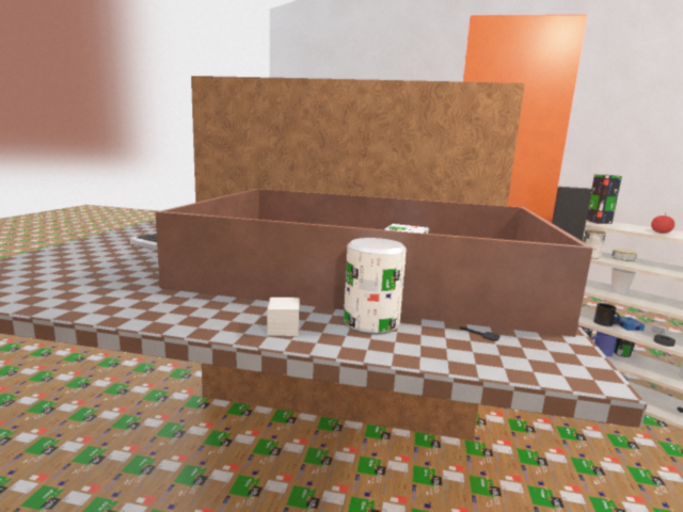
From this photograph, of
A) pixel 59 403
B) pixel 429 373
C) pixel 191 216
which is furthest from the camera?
pixel 59 403

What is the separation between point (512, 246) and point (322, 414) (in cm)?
118.5

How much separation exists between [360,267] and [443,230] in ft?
1.574

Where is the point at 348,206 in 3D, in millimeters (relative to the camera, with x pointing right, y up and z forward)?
(16, 113, 980)

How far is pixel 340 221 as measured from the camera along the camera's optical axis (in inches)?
39.03

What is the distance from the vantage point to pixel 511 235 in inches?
36.50

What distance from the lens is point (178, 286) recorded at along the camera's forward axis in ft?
2.166

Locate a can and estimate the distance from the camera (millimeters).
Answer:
[374, 285], 522 millimeters

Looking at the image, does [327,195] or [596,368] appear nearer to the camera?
[596,368]

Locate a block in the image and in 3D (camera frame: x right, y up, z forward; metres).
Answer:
[283,317], at (-0.070, -0.074, 0.517)

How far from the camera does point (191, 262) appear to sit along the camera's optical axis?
2.121 ft

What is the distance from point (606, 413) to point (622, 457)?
4.224ft

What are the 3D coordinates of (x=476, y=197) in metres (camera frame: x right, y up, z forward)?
(0.398, 0.171, 1.269)

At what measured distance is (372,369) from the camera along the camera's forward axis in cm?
46.8

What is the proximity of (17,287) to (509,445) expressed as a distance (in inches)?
56.85

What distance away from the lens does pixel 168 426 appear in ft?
4.775

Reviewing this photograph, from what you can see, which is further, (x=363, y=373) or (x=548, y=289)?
(x=548, y=289)

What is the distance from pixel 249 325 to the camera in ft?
1.802

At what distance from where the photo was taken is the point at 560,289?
554 mm
